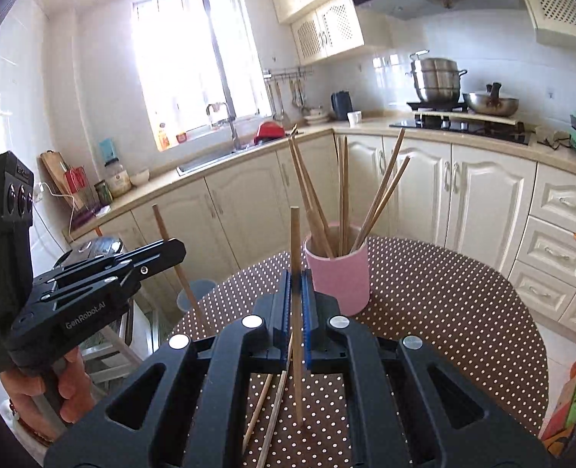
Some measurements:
The actual distance between the spot at (438, 200) and the spot at (131, 270) is close to 1.16 metres.
Of the spot at (212, 229) and the spot at (492, 166), the shallower in depth is the spot at (492, 166).
Looking at the spot at (130, 171) and the spot at (131, 270), the one further back is the spot at (130, 171).
As for the spot at (438, 200) and the spot at (363, 114), the farther away is the spot at (363, 114).
The distance from the spot at (130, 171) to the spot at (212, 229) is 0.77 metres.
The actual distance between the spot at (363, 114) and the spot at (492, 166) is close to 1.34 metres.
